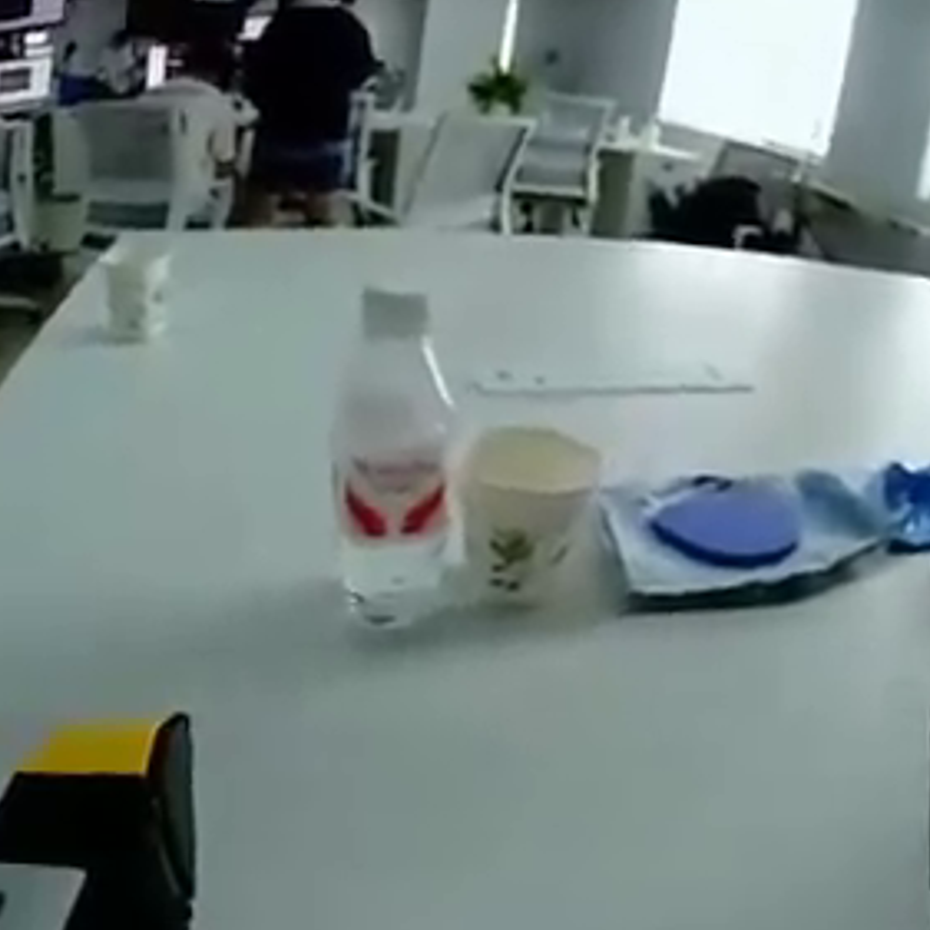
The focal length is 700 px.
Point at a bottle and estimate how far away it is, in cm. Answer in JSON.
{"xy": [395, 402], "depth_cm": 29.4}
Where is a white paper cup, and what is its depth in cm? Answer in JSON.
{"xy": [527, 481], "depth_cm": 35.4}
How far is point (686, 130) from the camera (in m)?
4.039
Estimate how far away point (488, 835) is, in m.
0.249
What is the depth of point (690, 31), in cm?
407.5
